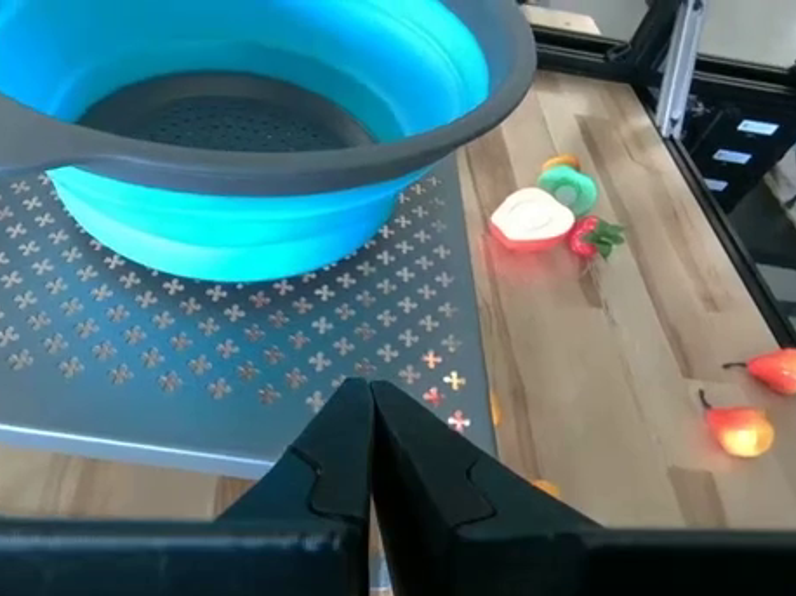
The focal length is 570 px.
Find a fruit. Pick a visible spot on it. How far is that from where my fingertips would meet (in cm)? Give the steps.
Where the fingertips would meet: pixel (366, 417), depth: about 11.0 cm
Fruit: pixel (595, 235), depth: about 47.2 cm
Forward = object depth - fingertip depth = 47.2 - 11.0 = 36.2 cm
Right of the fingertips: about 22.6 cm
Down from the fingertips: about -9.0 cm
Distance = sqrt(forward^2 + right^2 + down^2) = sqrt(36.2^2 + 22.6^2 + (-9.0)^2) = 43.6 cm
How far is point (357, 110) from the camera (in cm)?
27.3
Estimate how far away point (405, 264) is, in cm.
23.7
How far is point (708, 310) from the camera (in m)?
0.467
